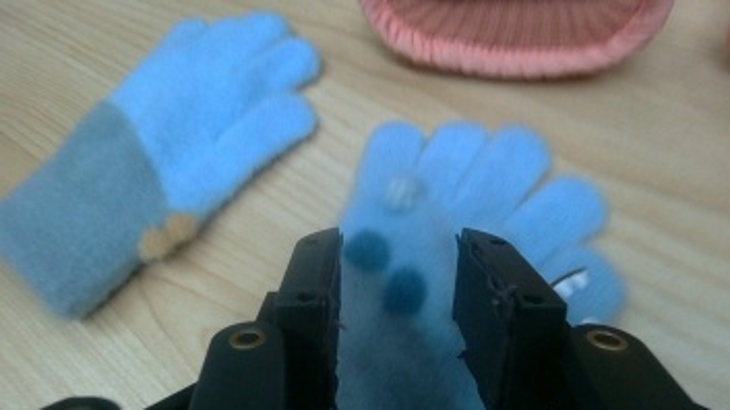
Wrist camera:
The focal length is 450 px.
The real-world length of the fabric seen at [205, 114] comes to approximately 13.0 cm.
